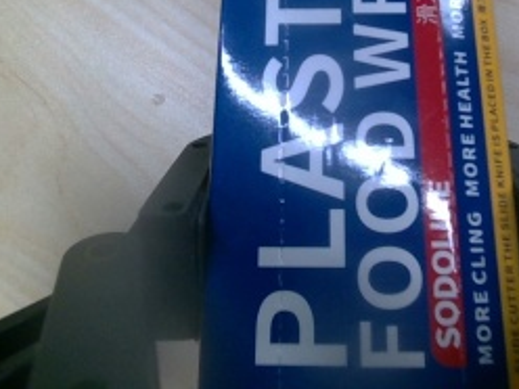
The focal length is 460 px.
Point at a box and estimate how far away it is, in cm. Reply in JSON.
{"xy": [363, 291], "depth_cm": 7.1}
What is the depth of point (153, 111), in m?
0.132
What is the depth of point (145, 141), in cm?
13.0
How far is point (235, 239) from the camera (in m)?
0.074
